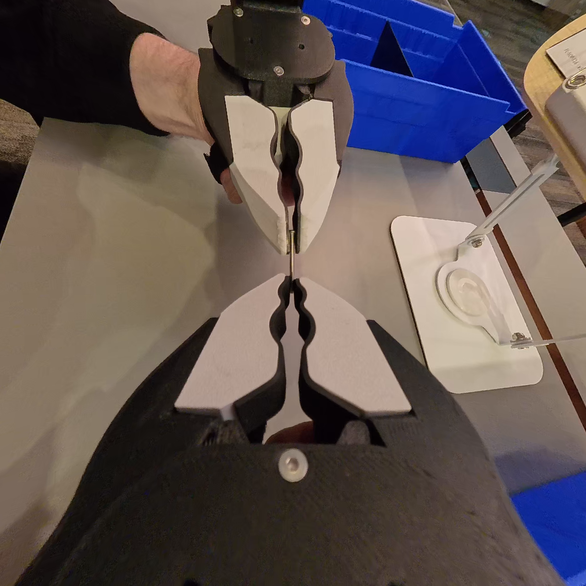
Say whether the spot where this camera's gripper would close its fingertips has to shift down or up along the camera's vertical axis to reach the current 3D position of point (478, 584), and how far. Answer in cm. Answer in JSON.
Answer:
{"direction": "down", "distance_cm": 5.2}

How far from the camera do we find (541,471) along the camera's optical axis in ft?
0.83

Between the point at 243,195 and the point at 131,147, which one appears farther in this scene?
the point at 131,147

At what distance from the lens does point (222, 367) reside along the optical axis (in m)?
0.08

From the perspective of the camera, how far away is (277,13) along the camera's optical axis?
0.15 m

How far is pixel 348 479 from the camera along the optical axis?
48 millimetres

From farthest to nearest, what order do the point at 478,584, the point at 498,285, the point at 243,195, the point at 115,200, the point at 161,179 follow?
the point at 498,285 > the point at 161,179 > the point at 115,200 > the point at 243,195 > the point at 478,584

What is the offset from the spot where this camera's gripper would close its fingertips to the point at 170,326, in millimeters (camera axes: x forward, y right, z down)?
(70, -107, 37)

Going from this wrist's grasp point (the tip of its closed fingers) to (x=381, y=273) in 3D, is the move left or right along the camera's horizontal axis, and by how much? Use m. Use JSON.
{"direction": "right", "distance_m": 0.107}

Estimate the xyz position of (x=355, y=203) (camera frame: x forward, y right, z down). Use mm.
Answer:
(328, 84, -120)

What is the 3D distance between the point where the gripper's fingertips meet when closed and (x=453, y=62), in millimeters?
553

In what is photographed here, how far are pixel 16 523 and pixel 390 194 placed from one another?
46.6 centimetres

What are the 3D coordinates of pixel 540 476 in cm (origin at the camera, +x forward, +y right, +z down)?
(25.1, 25.3, 18.7)

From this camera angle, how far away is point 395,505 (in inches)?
1.78

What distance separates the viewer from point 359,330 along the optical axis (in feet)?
0.30

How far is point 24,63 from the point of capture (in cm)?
21.3

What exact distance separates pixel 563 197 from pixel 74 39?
10.414 feet

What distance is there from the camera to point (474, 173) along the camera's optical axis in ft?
1.40

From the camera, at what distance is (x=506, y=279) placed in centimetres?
34.8

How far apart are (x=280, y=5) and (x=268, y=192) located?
11.9cm

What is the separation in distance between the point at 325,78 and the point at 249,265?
0.16 m

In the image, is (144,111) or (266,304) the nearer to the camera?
(266,304)

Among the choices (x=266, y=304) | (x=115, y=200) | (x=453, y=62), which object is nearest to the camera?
(x=266, y=304)

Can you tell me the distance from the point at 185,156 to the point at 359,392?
0.32 meters

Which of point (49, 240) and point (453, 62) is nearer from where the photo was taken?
point (49, 240)

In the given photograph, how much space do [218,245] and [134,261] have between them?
0.254ft

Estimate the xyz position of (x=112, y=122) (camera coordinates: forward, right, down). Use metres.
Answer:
(0.259, -0.190, -0.180)
